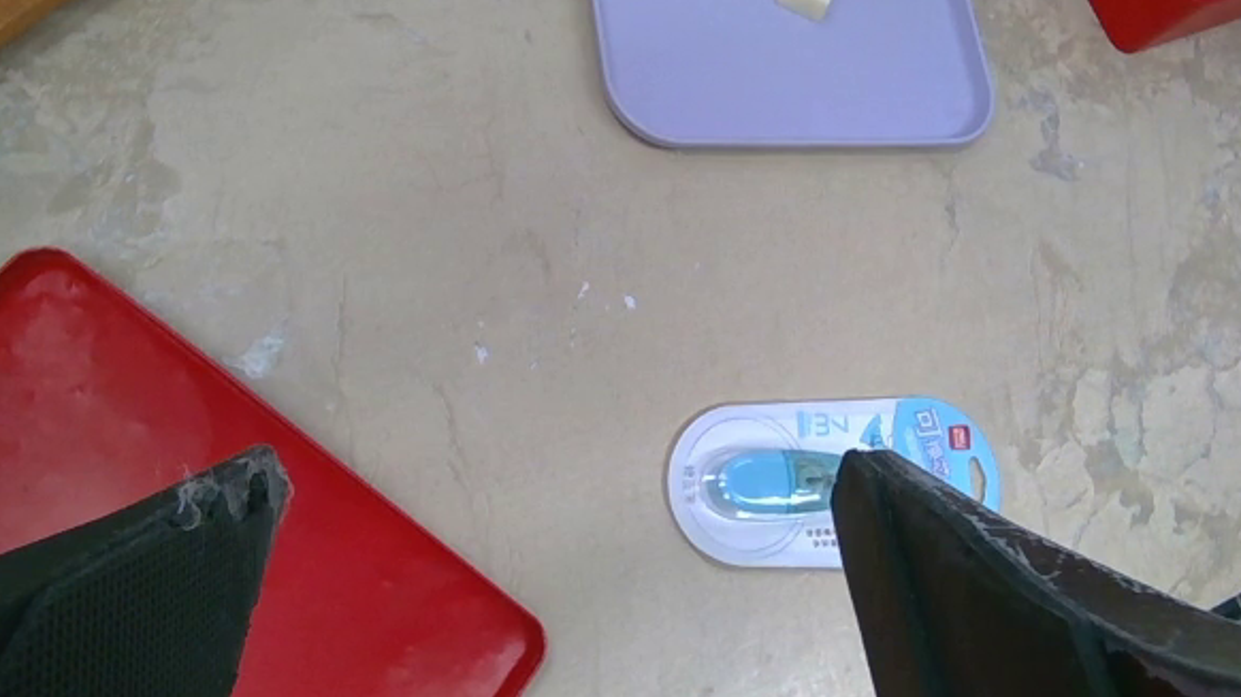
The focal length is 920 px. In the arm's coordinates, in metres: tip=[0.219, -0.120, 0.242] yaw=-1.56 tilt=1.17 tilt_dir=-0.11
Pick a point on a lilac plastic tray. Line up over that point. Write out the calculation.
Lilac plastic tray: pixel (734, 75)
Going straight down, the gripper lands at: (444, 555)
Error right in the image ≈ 0.129 m
Error up in the image ≈ 0.235 m
Image right, in the arm's axes = (cos(yaw), sin(yaw)) = (cos(-1.56), sin(-1.56)) = (0.011, -1.000)
Image up, in the arm's axes = (-sin(yaw), cos(yaw)) = (1.000, 0.011)
Move = error right · image right + error up · image up = 0.129 · (0.011, -1.000) + 0.235 · (1.000, 0.011) = (0.236, -0.126) m
New position = tip + move = (0.219, -0.120) + (0.236, -0.126) = (0.455, -0.246) m
Distance to move = √(0.236² + (-0.126)²) = 0.268 m
Lined up already (within 0.02 m)? 0.268 ≥ 0.02, so no
